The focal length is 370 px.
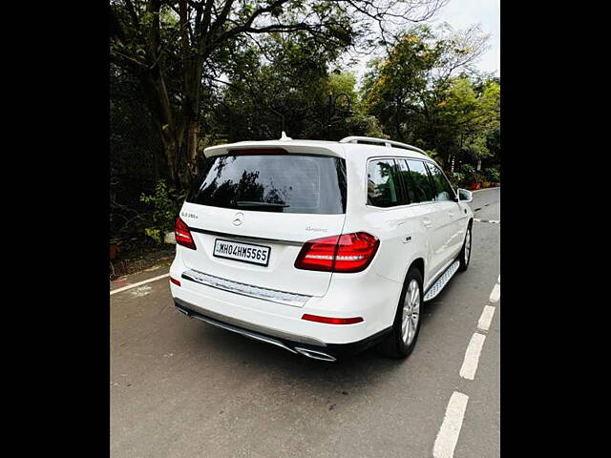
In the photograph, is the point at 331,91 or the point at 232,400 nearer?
the point at 232,400

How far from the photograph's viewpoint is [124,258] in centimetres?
612

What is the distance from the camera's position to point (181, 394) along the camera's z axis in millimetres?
2537

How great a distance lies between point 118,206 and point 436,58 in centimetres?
1974

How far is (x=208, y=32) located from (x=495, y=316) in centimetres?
746

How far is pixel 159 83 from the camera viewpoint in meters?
7.13

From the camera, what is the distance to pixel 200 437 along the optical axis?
2.14 m

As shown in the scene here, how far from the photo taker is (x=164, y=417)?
231 centimetres

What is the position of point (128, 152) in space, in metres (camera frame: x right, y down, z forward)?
(-3.71, -1.61, 7.80)

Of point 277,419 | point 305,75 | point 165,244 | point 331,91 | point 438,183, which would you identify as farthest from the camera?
point 331,91

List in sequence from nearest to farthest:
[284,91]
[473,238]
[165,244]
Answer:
[165,244]
[473,238]
[284,91]

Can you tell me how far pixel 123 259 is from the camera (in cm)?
605

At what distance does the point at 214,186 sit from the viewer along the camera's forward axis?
2.91 meters

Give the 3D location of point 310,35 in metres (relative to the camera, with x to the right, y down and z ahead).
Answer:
(0.13, -4.74, 9.12)

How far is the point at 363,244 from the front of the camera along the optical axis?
237cm

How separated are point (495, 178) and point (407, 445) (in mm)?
35979

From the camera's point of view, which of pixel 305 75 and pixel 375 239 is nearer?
pixel 375 239

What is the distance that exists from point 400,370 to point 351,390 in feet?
1.60

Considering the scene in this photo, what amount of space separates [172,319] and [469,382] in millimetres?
2758

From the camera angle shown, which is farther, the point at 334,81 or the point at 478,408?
the point at 334,81

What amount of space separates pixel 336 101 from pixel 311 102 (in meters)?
1.96

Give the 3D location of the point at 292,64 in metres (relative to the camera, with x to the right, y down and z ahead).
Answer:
(-0.34, -4.38, 9.91)

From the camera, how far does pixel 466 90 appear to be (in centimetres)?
2198
